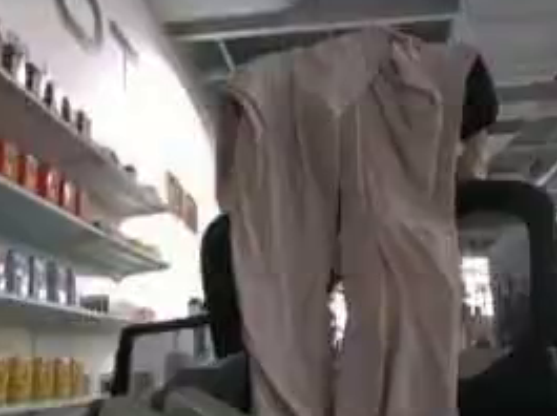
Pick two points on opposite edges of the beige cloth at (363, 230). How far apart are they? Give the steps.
True size ≈ 25.4 cm
Edges: (232, 224), (456, 235)
Apparent size = sqrt((456 - 232)^2 + (235 - 224)^2) = 224 px
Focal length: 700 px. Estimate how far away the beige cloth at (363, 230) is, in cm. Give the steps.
Depth = focal length * true size / apparent size = 700 * 25.4 / 224 = 79.4 cm
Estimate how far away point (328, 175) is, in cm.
81.2
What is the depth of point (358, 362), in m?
0.76
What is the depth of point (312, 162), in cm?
82.1
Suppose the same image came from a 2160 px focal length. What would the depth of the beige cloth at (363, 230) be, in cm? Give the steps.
Depth = focal length * true size / apparent size = 2160 * 25.4 / 224 = 244.9 cm
